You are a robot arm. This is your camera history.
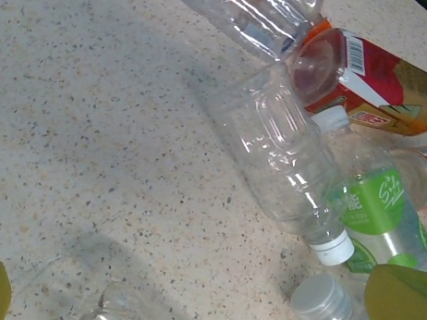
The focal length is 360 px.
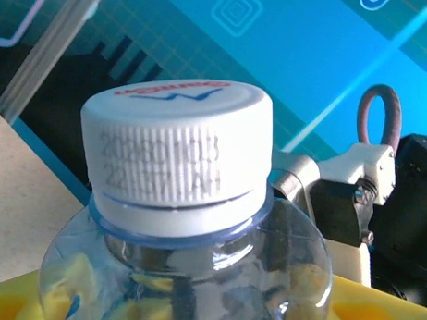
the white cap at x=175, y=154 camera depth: 0.07 m
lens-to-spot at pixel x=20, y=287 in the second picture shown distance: 0.07 m
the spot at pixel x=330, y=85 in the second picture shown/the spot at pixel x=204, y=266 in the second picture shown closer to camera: the spot at pixel x=204, y=266 in the second picture shown
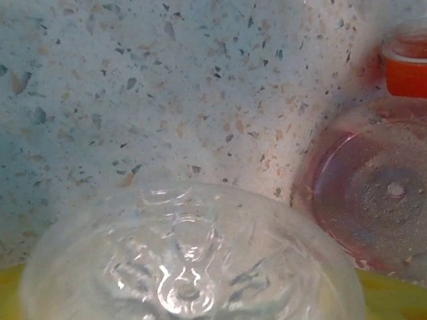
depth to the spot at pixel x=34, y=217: 0.09 m
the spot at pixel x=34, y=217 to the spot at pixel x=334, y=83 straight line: 0.12 m
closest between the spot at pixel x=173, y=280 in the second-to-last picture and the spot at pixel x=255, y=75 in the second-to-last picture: the spot at pixel x=173, y=280 in the second-to-last picture
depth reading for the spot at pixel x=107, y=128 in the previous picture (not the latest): 0.07 m
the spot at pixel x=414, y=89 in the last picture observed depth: 0.14 m
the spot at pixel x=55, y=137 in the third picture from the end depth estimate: 0.24 m
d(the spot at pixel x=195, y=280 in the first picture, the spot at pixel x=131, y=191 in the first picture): 0.08 m
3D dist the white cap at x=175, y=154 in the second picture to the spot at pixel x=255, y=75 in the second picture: 0.63 m
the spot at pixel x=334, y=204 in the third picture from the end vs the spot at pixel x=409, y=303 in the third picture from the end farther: the spot at pixel x=334, y=204 in the third picture from the end
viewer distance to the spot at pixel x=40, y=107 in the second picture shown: 0.77 m
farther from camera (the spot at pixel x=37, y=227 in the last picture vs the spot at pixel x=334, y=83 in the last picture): the spot at pixel x=334, y=83 in the last picture
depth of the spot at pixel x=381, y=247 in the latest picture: 0.11 m
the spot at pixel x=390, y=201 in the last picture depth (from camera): 0.12 m
